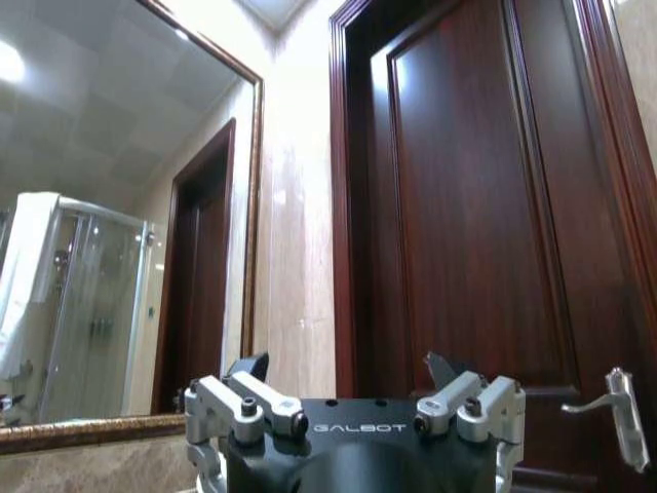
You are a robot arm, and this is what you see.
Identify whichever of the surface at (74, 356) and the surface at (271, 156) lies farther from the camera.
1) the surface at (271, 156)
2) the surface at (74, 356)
2) the surface at (74, 356)
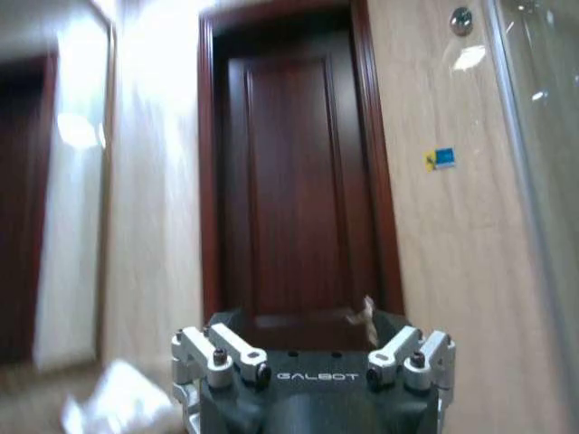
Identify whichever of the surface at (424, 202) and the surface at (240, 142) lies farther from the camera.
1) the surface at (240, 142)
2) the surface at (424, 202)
1) the surface at (240, 142)
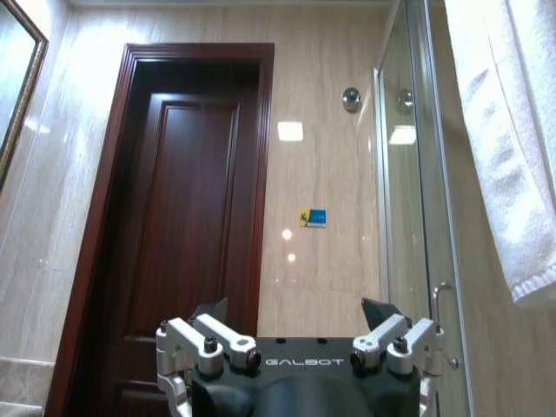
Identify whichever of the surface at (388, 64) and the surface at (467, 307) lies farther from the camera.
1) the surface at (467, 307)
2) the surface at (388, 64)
2) the surface at (388, 64)
